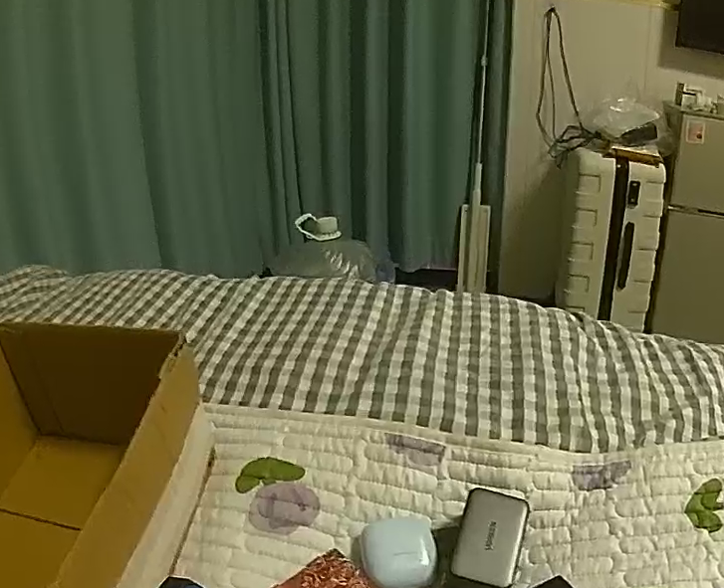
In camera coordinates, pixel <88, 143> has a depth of 138.3 cm.
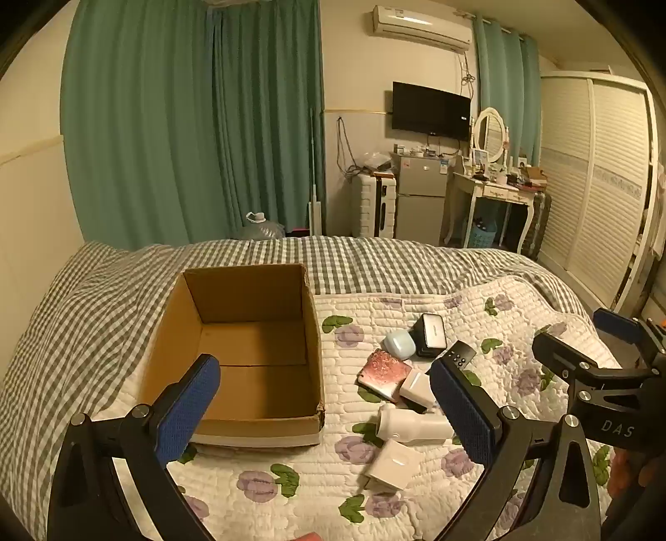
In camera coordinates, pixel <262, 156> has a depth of 185.4 cm.
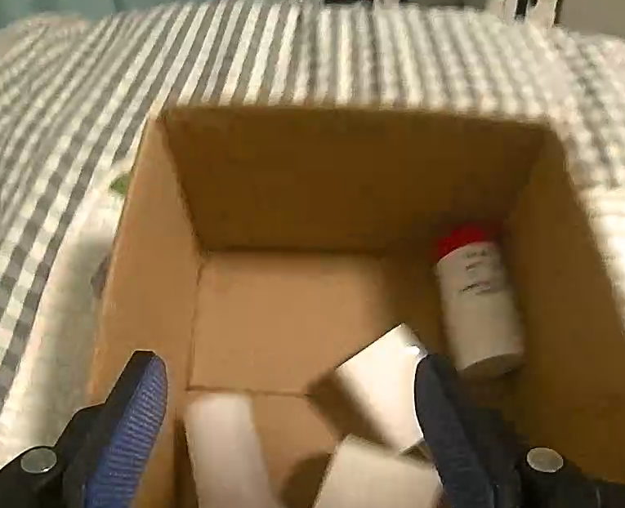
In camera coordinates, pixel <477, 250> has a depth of 25.0 cm.
